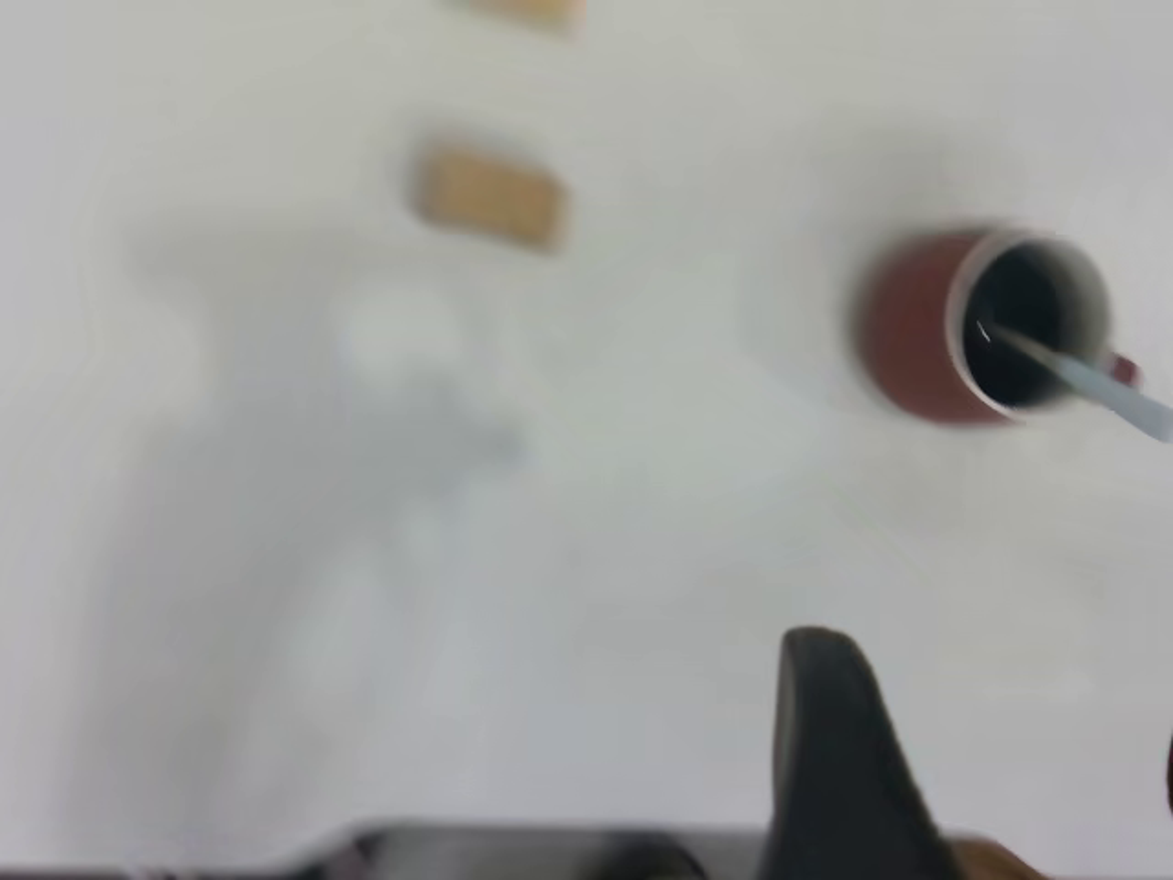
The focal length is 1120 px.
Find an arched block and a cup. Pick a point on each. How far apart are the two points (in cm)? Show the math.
Arched block: at (490, 195), depth ≈ 49.6 cm
Cup: at (908, 330), depth ≈ 53.1 cm
Difference across the image ≈ 20.2 cm
Depth difference = 53.1 - 49.6 = 3.5 cm
Distance = sqrt(difference across the image^2 + depth difference^2) = sqrt(20.2^2 + 3.5^2) = 20.5 cm
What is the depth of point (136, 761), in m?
0.51
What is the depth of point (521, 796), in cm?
55.3
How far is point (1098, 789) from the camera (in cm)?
61.7
